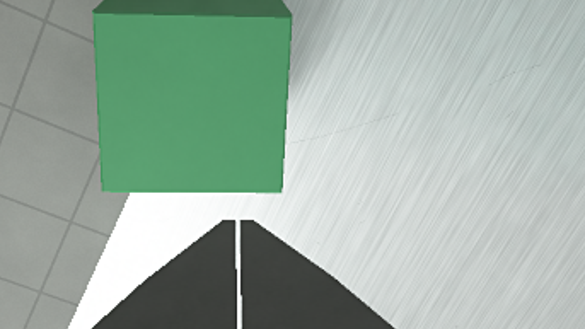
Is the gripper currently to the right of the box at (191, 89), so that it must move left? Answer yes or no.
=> yes
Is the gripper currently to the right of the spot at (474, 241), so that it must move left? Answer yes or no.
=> no
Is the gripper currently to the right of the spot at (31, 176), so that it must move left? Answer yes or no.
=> yes
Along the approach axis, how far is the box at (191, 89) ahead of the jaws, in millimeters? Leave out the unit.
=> 76
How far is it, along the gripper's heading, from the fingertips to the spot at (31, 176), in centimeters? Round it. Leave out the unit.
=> 14
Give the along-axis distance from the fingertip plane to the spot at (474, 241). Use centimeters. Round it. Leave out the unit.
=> 15
